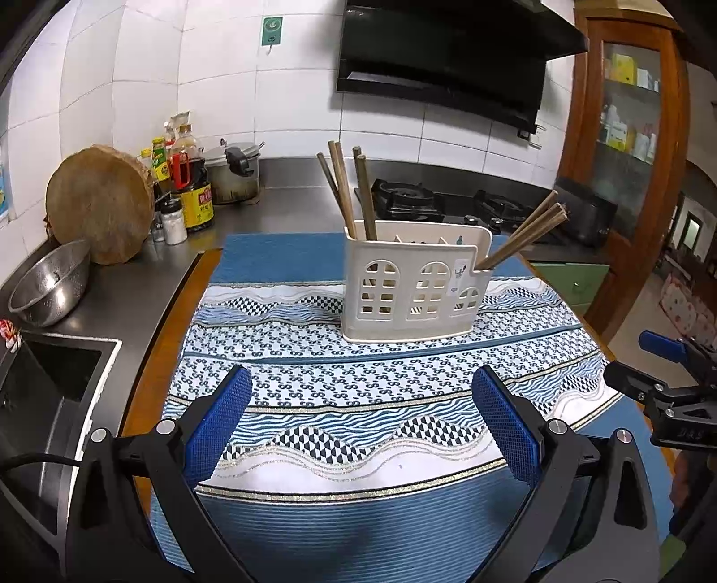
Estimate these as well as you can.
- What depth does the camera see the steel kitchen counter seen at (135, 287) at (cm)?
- 42.4 cm
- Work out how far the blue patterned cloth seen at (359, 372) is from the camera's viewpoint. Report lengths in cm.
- 31.8 cm
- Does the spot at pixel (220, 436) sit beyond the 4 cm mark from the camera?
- yes
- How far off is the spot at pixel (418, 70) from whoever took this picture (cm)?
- 74.7 cm
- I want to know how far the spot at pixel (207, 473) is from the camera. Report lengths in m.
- 0.062 m
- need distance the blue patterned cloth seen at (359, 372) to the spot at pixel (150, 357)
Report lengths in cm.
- 29.5 cm
